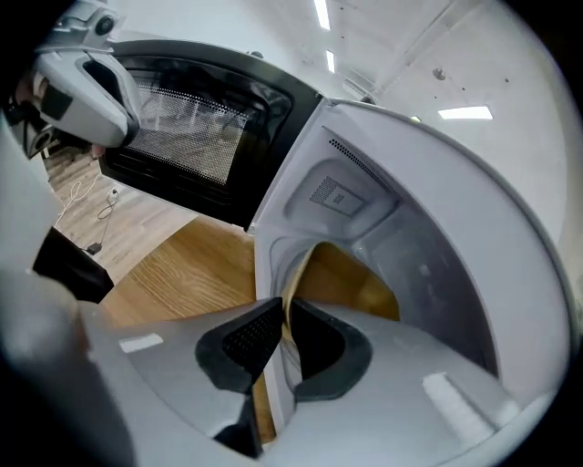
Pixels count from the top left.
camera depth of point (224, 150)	16.5 cm
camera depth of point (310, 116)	12.6 cm
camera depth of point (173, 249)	18.3 cm
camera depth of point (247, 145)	16.0 cm
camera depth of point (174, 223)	100.3 cm
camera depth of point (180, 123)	12.4 cm
